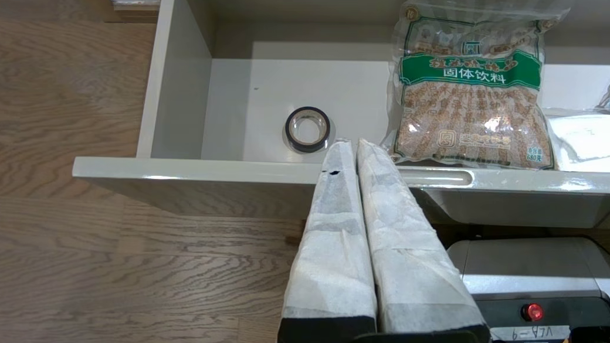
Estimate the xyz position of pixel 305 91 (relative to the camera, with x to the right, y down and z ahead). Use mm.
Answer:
(1, -119, 575)

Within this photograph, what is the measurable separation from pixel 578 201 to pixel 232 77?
1.536 feet

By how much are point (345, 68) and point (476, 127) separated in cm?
21.2

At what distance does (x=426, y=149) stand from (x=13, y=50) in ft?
3.852

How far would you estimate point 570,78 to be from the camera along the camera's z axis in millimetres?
557

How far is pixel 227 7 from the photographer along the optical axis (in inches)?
22.40

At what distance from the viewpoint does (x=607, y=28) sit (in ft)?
1.832

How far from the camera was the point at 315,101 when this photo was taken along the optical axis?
570 millimetres

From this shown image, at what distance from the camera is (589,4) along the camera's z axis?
1.677 feet

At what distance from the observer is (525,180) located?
31.5cm

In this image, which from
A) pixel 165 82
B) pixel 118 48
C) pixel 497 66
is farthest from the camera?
pixel 118 48

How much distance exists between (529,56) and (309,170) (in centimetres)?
39.6

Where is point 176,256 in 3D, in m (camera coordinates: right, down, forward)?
(-0.298, 0.198, 0.906)

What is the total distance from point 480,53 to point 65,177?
960 mm

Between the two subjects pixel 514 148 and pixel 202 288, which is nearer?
pixel 514 148

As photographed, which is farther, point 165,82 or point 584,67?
point 584,67

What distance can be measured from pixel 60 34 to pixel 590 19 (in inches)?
48.96

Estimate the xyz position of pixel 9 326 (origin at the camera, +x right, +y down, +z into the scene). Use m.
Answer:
(-0.664, 0.351, 0.893)

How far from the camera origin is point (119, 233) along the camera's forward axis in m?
0.930

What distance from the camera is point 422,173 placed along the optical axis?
0.323 meters

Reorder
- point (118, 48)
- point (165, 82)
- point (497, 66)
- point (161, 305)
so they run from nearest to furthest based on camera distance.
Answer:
point (165, 82), point (497, 66), point (161, 305), point (118, 48)

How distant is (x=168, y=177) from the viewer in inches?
13.07

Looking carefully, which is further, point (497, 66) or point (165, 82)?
point (497, 66)
